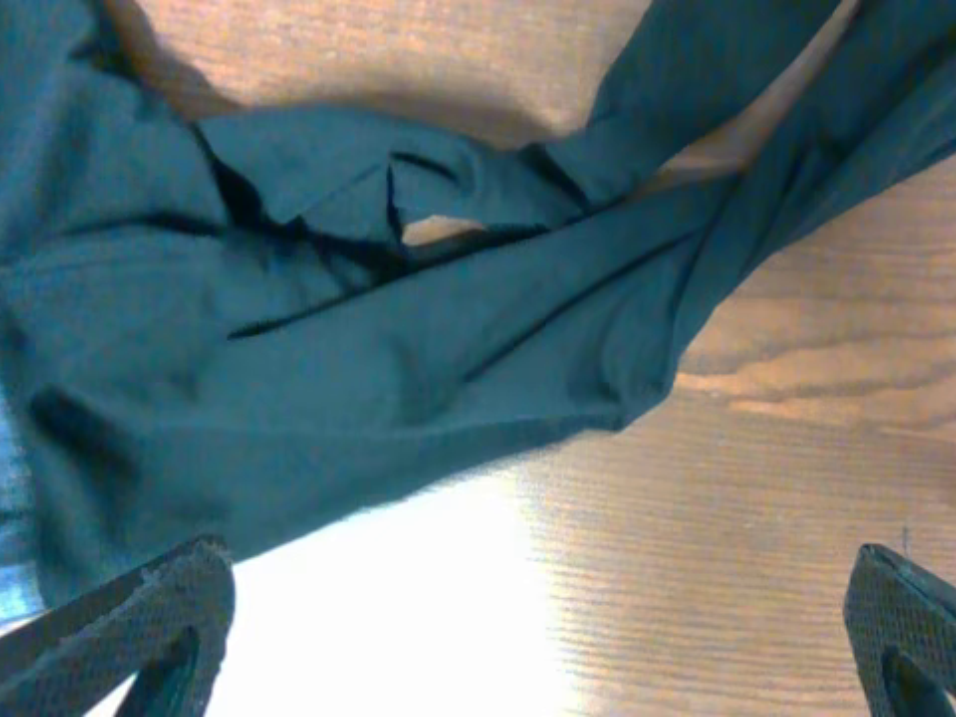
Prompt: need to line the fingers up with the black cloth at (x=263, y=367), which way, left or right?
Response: left

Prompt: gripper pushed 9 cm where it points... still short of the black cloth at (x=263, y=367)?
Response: Yes

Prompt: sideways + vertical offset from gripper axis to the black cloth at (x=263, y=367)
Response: Left 12.8 cm and down 5.7 cm

